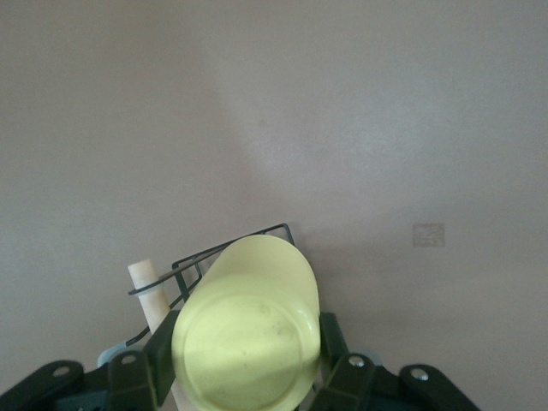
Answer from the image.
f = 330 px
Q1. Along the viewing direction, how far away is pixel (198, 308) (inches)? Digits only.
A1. 4.8

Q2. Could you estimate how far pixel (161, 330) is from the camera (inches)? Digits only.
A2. 5.3

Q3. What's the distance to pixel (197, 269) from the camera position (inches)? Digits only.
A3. 14.0

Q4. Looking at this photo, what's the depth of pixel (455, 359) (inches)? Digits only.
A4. 12.7

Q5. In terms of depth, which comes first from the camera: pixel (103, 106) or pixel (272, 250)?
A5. pixel (272, 250)

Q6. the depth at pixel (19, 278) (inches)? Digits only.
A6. 15.5

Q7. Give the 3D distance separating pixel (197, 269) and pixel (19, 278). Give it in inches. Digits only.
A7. 9.0

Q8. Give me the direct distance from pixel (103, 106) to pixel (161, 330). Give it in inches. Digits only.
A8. 12.8

